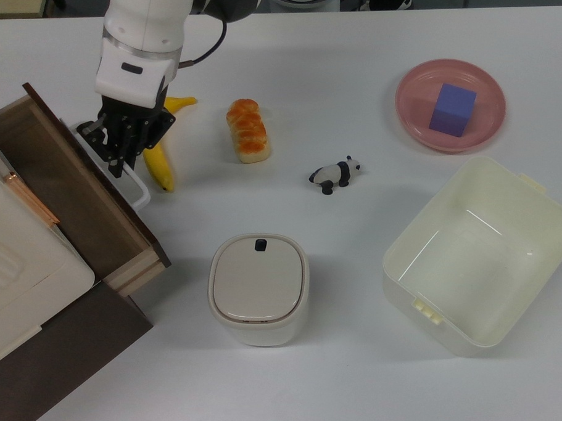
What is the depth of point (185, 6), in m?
0.588
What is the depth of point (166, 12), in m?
0.577
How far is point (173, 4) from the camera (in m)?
0.573
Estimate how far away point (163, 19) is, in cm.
58.1
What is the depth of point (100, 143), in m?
0.690
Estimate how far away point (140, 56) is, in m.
0.605
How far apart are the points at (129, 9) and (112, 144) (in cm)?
22.4
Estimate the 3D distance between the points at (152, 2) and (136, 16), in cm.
2.8
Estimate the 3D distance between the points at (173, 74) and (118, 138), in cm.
12.5
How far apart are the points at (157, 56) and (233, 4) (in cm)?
11.9
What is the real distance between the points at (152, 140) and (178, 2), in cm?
23.7
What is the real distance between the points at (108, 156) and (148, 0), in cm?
23.8
